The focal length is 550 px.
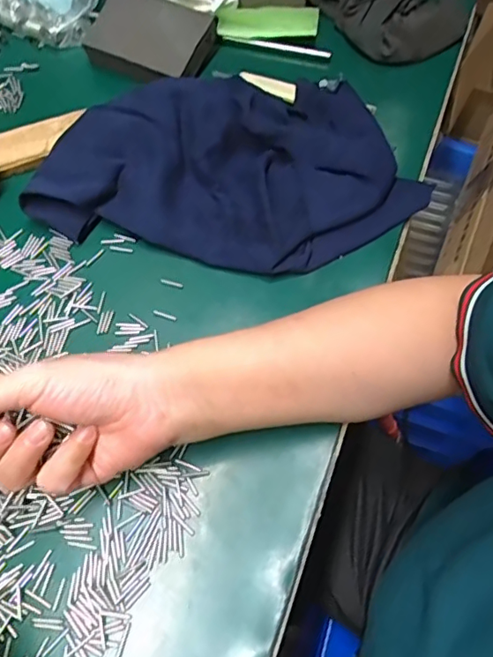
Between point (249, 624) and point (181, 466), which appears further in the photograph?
point (181, 466)

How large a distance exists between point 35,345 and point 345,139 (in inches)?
10.94

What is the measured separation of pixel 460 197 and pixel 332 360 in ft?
1.73

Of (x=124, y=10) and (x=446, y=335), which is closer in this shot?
(x=446, y=335)

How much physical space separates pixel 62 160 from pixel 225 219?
0.426 ft

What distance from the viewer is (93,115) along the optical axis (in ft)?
1.39

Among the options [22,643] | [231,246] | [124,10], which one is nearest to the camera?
[22,643]

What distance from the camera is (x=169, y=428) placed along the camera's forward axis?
299 millimetres

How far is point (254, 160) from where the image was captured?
428 millimetres

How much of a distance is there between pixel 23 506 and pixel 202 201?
0.24 m

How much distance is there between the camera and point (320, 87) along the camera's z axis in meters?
0.48

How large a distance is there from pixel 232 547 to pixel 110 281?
0.20 metres

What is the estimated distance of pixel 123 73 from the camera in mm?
495

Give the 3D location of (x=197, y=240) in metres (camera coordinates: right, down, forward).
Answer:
(-0.036, -0.066, 0.407)

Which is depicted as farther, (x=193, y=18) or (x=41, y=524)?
(x=193, y=18)

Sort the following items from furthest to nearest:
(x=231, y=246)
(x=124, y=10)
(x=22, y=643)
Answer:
(x=124, y=10) → (x=231, y=246) → (x=22, y=643)

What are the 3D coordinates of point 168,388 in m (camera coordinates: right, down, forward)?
(-0.042, 0.032, 0.297)

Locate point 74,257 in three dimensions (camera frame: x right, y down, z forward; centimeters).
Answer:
(-12.8, -5.4, 40.9)

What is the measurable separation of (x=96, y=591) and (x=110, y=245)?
0.769 feet

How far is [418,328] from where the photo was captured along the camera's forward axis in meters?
0.32

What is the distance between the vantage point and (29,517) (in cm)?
33.0

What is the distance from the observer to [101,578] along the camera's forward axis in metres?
0.32

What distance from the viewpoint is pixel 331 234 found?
411mm
